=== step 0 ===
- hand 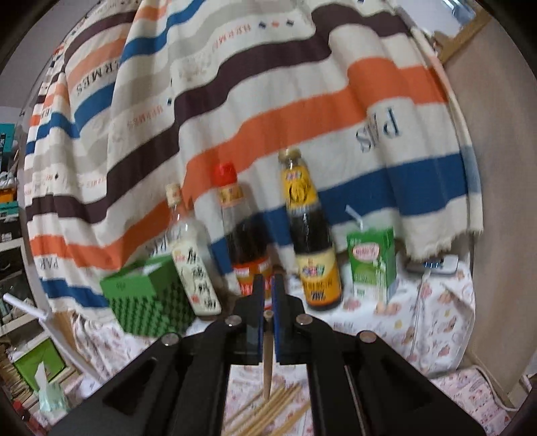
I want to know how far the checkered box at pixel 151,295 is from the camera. Approximately 28.4 cm
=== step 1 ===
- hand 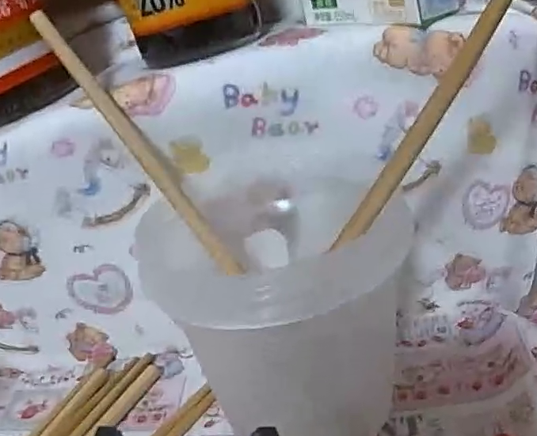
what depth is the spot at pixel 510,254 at Approximately 23.1 cm
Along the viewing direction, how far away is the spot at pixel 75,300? Approximately 24.4 cm
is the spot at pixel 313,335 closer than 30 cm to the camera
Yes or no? Yes
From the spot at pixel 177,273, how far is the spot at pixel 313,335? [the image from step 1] Approximately 4.4 cm
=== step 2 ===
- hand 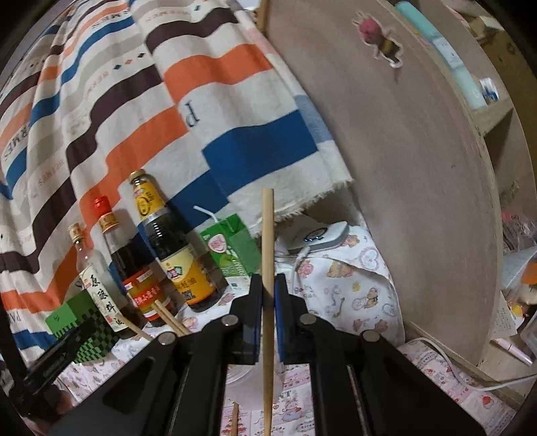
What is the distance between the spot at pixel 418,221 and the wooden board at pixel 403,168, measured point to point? Approximately 5.3 cm
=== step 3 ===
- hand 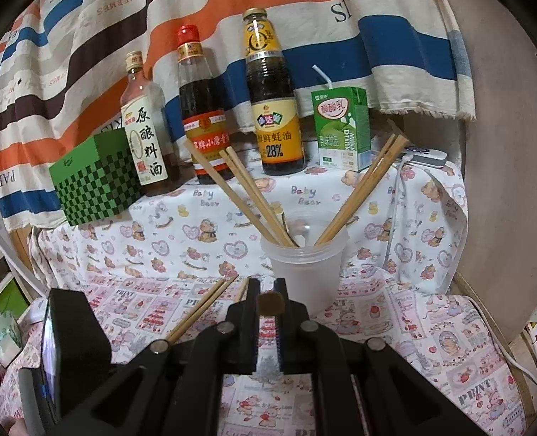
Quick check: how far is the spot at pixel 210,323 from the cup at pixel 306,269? Approximately 14.8 cm
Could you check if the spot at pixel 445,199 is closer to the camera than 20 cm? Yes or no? No
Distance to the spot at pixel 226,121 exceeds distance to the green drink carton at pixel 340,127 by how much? Approximately 7.4 cm
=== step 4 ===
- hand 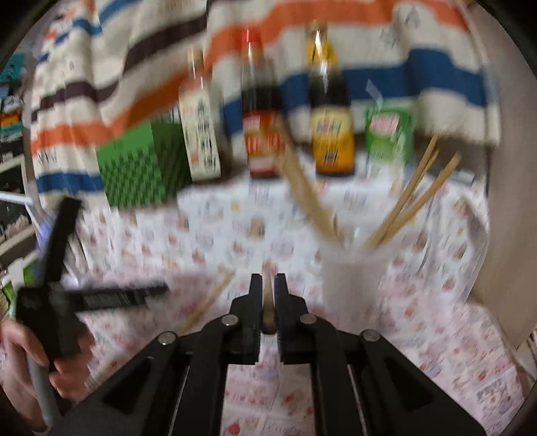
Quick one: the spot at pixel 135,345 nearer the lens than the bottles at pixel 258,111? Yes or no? Yes
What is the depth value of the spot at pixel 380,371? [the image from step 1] Approximately 17.0 cm
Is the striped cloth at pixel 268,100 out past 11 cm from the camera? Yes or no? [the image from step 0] Yes
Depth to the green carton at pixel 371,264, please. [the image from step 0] Approximately 26.4 cm
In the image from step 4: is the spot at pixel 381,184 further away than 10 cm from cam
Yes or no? Yes
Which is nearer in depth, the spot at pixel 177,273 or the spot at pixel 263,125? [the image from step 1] The spot at pixel 177,273
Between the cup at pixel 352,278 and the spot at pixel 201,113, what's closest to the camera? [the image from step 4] The cup at pixel 352,278
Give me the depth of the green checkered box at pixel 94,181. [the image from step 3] Approximately 25.2 cm
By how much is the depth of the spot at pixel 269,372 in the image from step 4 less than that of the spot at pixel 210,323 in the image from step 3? 7.8 cm
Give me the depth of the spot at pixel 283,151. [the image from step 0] Approximately 27.1 cm
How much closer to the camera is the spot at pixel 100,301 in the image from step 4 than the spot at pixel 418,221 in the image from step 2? 5.1 cm
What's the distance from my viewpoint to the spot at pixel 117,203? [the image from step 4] Approximately 31.9 cm
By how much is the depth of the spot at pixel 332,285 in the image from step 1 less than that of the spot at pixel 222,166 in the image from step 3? 16.2 cm
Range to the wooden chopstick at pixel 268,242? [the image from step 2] Approximately 11.3 cm
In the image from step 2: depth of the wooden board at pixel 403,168 Approximately 14.8 cm
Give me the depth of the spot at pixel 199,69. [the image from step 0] Approximately 29.2 cm
